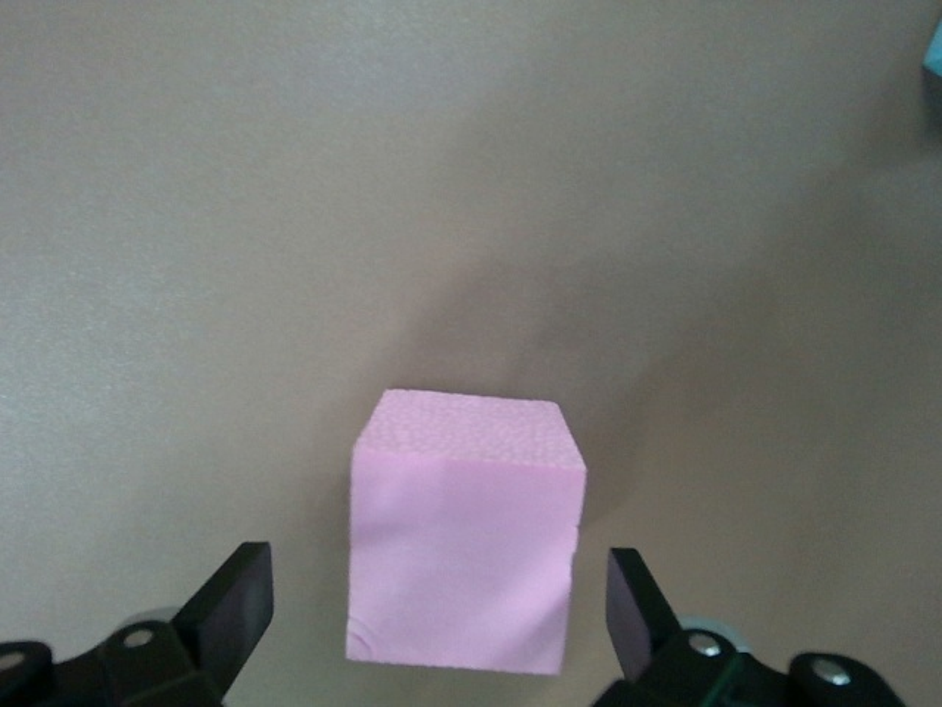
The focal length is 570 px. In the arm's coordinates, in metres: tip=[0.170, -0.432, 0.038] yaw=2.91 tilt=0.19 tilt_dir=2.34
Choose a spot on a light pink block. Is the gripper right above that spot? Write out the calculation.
Light pink block: at (464, 532)
Spot straight below the gripper: (439, 575)
Error right in the picture ≈ 0.005 m
Error up in the picture ≈ 0.022 m
Picture right, in the arm's axes = (cos(yaw), sin(yaw)) = (cos(2.91), sin(2.91)) = (-0.973, 0.230)
Picture up, in the arm's axes = (-sin(yaw), cos(yaw)) = (-0.230, -0.973)
Move = error right × picture right + error up × picture up = 0.005 × (-0.973, 0.230) + 0.022 × (-0.230, -0.973) = (-0.010, -0.020) m
Goal = tip + move = (0.170, -0.432) + (-0.010, -0.020) = (0.160, -0.452) m
Distance to move = √((-0.010)² + (-0.020)²) = 0.022 m
Lined up (within 0.02 m)? 0.022 ≥ 0.02, so no
